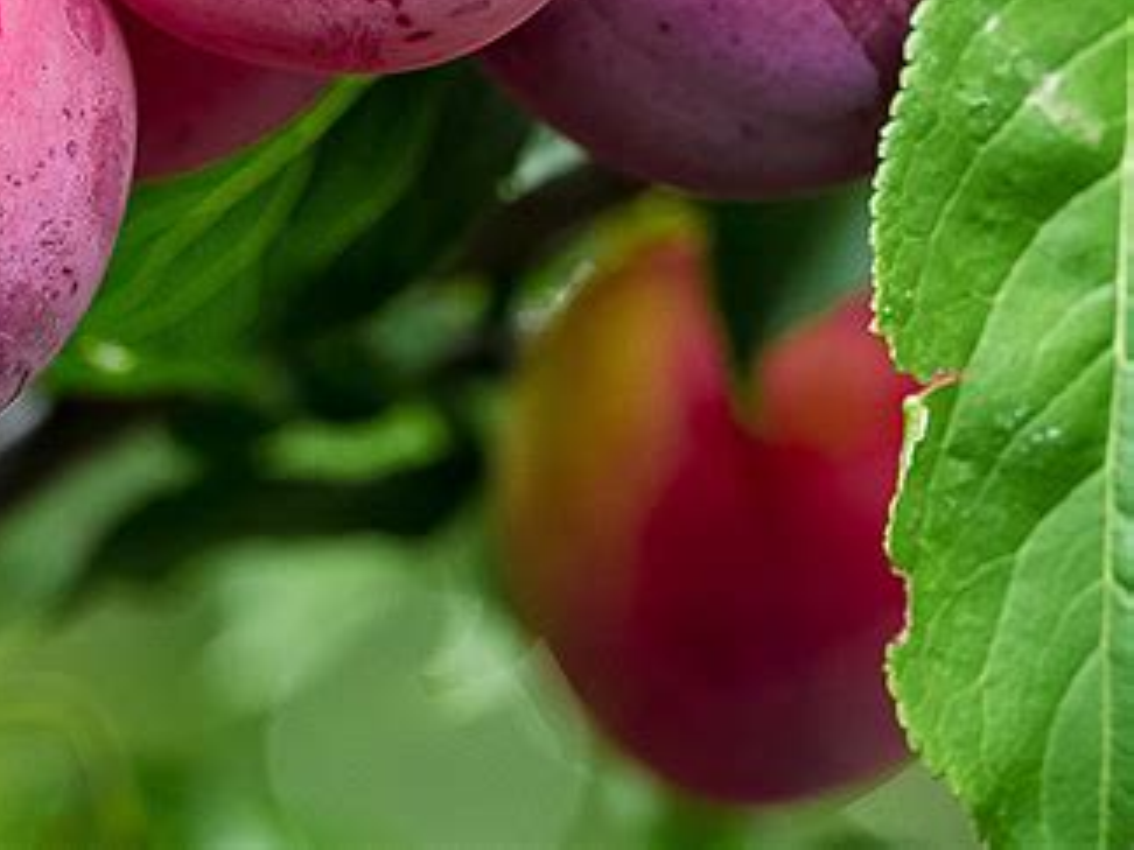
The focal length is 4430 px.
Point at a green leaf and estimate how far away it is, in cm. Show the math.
Pixel: (295, 232)
Opposite edges: (54, 379), (505, 103)
Size in pixels = sqrt((505 - 54)**2 + (379 - 103)**2) = 529 px
Physical size ~ 4.6 cm
Distance = focal length * physical size / size in pixels = 4430 * 4.6 / 529 = 38.5 cm
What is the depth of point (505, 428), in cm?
51.7
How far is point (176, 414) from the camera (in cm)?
50.6
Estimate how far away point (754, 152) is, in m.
0.335
